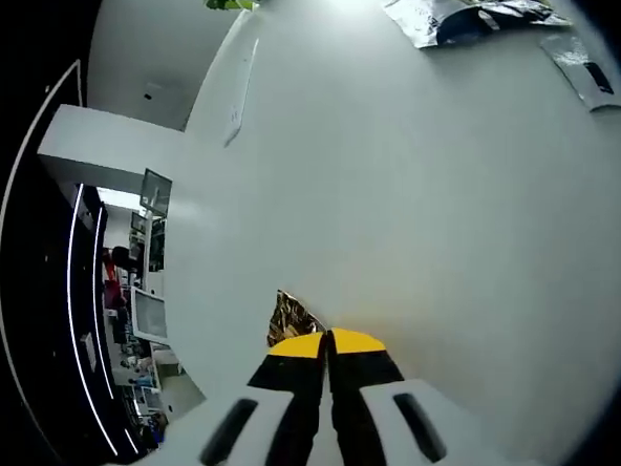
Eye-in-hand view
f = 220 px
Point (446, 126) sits 9.1 cm from the camera.
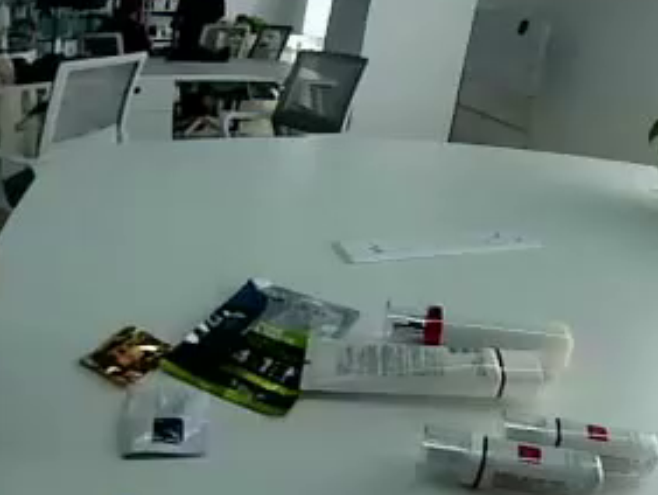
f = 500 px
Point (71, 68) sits 135.0 cm from the camera.
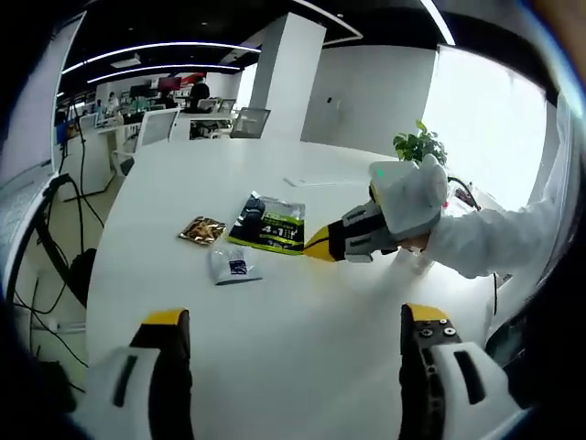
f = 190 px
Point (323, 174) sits 62.6 cm from the camera.
